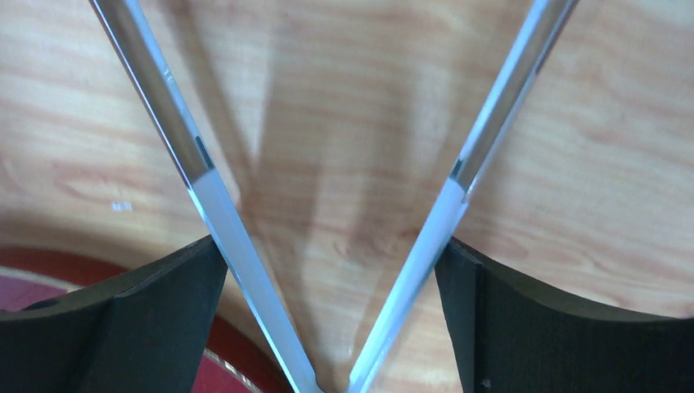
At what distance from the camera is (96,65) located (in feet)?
0.437

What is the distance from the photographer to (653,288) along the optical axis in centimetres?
15.2

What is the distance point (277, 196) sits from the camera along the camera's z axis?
0.149 m

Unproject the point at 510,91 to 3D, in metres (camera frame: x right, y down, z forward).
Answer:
(0.058, -0.036, 0.123)

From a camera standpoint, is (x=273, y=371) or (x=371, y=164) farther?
(x=273, y=371)

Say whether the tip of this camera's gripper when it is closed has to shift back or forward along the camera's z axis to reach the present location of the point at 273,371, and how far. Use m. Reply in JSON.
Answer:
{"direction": "forward", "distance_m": 0.033}

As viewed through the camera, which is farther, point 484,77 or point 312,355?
point 312,355

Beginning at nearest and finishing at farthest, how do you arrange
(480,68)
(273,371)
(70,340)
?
1. (70,340)
2. (480,68)
3. (273,371)

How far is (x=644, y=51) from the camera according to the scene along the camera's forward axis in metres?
0.116

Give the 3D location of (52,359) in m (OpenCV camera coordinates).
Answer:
(-0.050, 0.029, 0.060)

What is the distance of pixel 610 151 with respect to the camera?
0.426 ft

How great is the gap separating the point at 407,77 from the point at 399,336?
0.403 ft

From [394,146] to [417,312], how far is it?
8.3 cm

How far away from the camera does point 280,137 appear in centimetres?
13.9

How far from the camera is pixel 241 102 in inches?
5.29

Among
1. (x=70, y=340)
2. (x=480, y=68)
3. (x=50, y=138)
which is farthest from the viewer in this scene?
(x=50, y=138)

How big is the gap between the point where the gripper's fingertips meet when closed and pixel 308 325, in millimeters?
56

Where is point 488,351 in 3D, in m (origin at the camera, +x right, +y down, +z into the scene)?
(0.039, 0.042, 0.093)

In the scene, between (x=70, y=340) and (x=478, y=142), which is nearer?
(x=70, y=340)

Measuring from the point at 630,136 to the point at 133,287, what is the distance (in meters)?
0.167

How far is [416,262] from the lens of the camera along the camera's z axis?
5.92 inches

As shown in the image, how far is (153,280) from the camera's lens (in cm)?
9.1

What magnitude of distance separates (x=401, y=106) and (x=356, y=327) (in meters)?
0.110

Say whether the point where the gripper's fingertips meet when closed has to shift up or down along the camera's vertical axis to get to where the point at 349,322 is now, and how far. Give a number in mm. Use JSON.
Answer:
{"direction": "down", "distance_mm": 44}

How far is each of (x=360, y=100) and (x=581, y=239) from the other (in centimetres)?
10.8

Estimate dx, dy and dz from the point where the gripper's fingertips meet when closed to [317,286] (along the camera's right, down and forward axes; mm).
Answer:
(-6, 24, 17)

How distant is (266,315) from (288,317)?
0.076 ft
